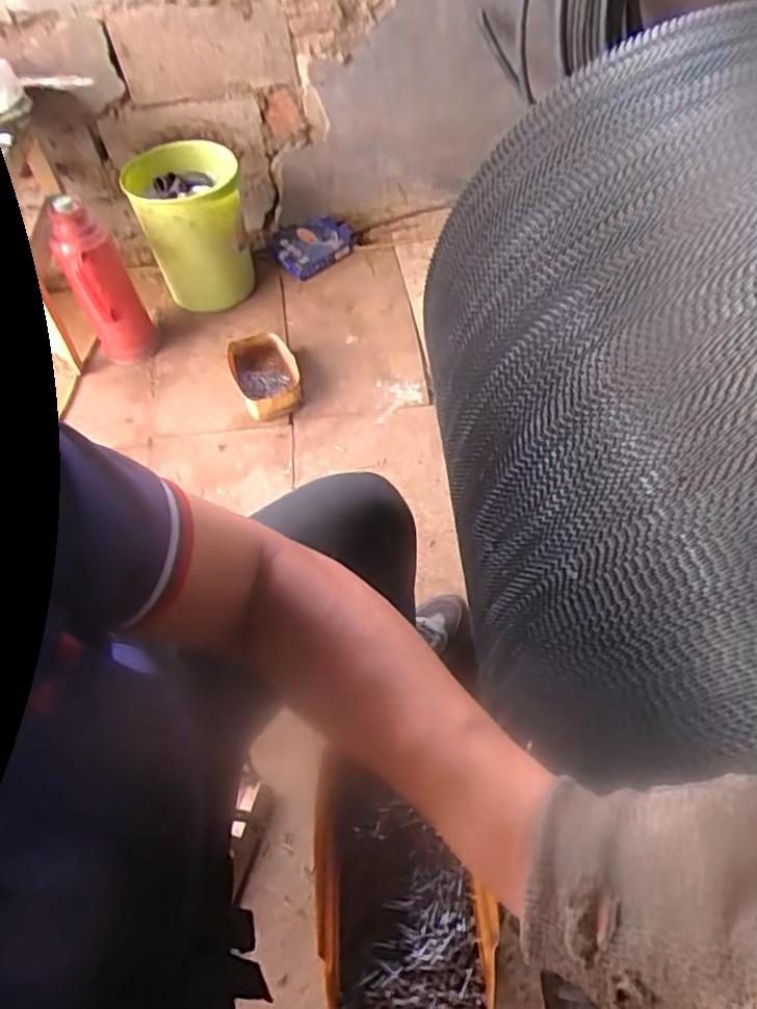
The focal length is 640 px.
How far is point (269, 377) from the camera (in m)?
1.31
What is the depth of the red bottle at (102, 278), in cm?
127.9
